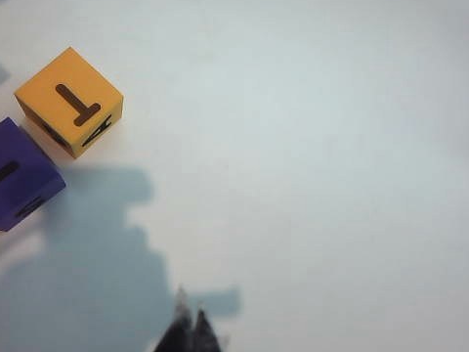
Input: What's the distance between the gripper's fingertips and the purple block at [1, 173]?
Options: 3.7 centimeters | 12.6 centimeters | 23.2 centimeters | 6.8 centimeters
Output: 23.2 centimeters
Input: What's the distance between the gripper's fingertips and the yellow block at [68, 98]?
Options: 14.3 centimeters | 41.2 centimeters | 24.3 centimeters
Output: 24.3 centimeters
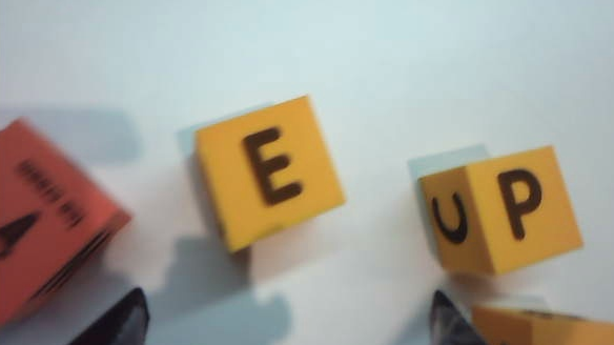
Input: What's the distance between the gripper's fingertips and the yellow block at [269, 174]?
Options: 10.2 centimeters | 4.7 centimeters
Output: 10.2 centimeters
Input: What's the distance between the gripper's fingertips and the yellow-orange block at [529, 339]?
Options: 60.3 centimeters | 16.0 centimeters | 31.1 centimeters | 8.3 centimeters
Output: 16.0 centimeters
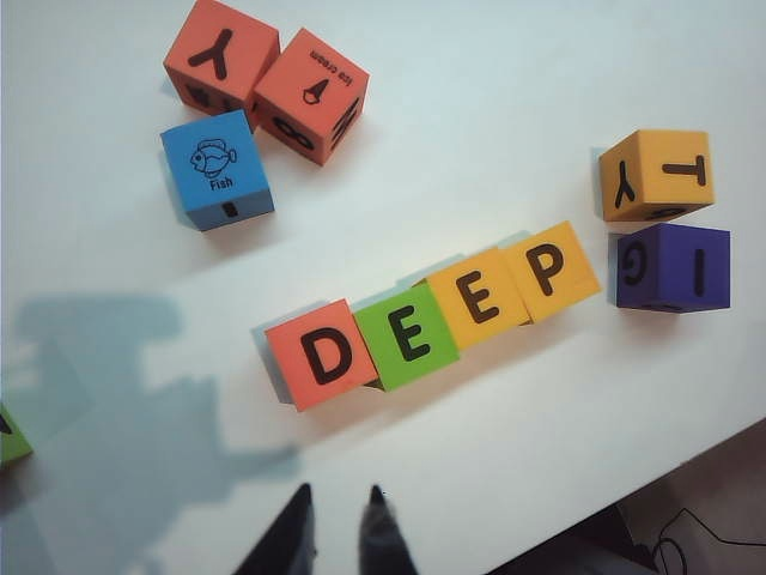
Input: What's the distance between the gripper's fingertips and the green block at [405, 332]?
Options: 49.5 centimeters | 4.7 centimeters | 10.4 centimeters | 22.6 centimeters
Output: 22.6 centimeters
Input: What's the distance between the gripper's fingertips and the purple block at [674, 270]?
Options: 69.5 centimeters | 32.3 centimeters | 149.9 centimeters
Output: 32.3 centimeters
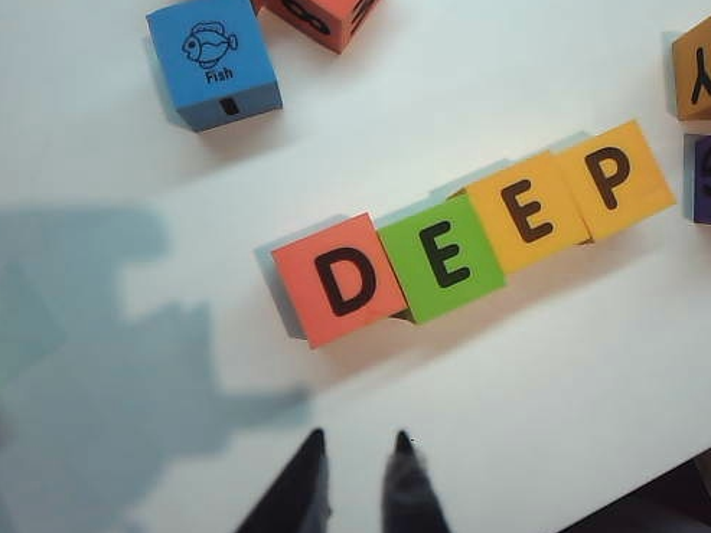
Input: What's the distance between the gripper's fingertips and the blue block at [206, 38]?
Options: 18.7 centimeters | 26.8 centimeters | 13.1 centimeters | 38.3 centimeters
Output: 26.8 centimeters
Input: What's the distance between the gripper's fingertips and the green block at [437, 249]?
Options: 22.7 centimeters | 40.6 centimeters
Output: 22.7 centimeters
